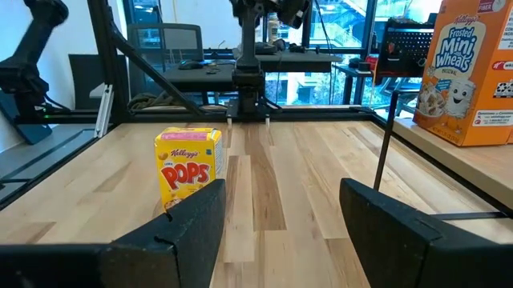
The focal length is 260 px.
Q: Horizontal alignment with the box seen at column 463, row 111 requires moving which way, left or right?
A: right
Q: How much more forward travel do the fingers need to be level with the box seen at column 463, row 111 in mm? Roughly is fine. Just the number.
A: 120
